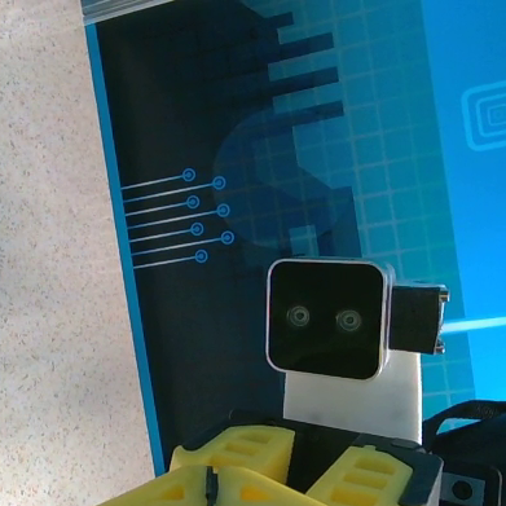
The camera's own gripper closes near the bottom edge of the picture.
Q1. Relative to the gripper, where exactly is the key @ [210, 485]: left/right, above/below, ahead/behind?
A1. Left by 0 cm; up by 1 cm; back by 1 cm

